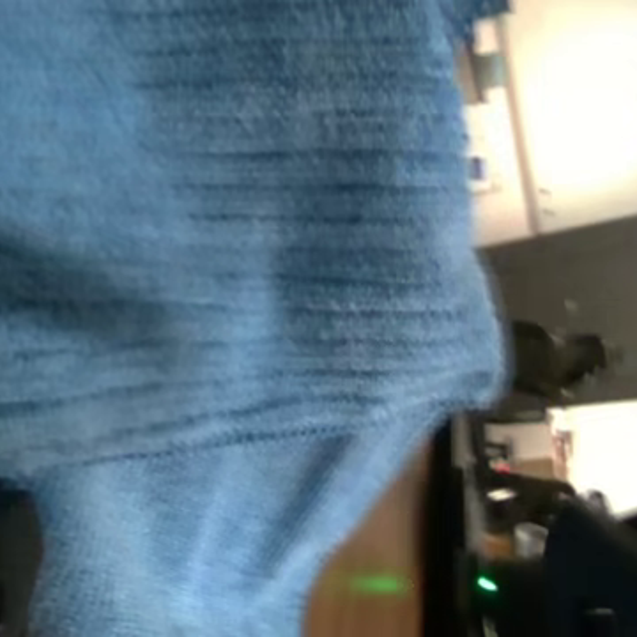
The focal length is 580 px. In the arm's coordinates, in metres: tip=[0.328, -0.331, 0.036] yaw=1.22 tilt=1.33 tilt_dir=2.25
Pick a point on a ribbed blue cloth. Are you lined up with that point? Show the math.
Ribbed blue cloth: pixel (167, 328)
Where the gripper would land if lowered straight down: (101, 537)
Offset right in the image ≈ -0.009 m, ignoring height (the point only appears right of the landing spot because of the viewpoint)
Offset up in the image ≈ 0.037 m
Image right, in the arm's axes = (cos(yaw), sin(yaw)) = (cos(1.22), sin(1.22)) = (0.344, 0.939)
Image up, in the arm's axes = (-sin(yaw), cos(yaw)) = (-0.939, 0.344)
Move = offset right × image right + offset up × image up = -0.009 × (0.344, 0.939) + 0.037 × (-0.939, 0.344) = (-0.038, 0.004) m
Goal = tip + move = (0.328, -0.331) + (-0.038, 0.004) = (0.290, -0.327) m
Distance to move = √((-0.038)² + 0.004²) = 0.038 m
Lined up (within 0.02 m)? 0.038 ≥ 0.02, so no
